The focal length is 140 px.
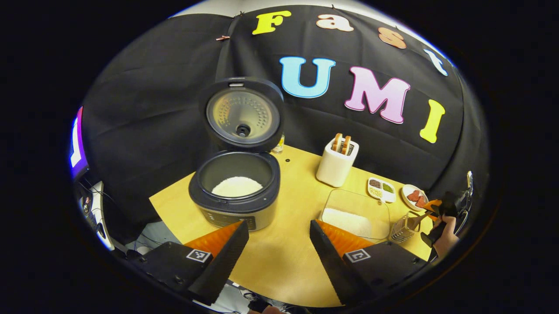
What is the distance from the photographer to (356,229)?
326 millimetres

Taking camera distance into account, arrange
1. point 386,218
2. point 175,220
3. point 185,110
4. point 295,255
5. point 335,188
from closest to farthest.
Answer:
point 295,255 → point 175,220 → point 386,218 → point 335,188 → point 185,110

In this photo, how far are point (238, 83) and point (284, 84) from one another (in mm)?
599

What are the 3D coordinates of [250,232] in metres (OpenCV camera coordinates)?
(-0.078, 0.227, 0.332)

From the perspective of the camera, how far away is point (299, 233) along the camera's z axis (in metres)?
0.339

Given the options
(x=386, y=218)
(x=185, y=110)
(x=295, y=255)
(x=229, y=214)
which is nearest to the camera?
(x=229, y=214)

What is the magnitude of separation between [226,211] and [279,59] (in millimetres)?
931

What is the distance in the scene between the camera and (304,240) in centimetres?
32.0

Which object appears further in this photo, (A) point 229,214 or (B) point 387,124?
(B) point 387,124

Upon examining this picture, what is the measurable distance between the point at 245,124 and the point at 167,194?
0.431m

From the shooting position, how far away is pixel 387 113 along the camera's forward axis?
0.534 meters

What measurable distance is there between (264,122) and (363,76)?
631 millimetres

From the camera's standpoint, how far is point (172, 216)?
1.037 ft

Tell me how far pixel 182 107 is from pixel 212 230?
852mm

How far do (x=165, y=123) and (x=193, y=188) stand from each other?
0.706 meters

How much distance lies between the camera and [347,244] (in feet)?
0.268

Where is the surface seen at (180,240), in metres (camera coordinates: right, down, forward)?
(-0.278, 0.259, 0.251)

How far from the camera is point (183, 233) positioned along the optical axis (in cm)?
27.9

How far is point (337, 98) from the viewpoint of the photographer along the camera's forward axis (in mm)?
642

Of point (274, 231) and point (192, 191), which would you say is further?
point (274, 231)

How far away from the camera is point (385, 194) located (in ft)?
1.540

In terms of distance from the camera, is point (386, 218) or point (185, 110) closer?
point (386, 218)

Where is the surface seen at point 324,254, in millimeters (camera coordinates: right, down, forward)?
(38, 92, 88)
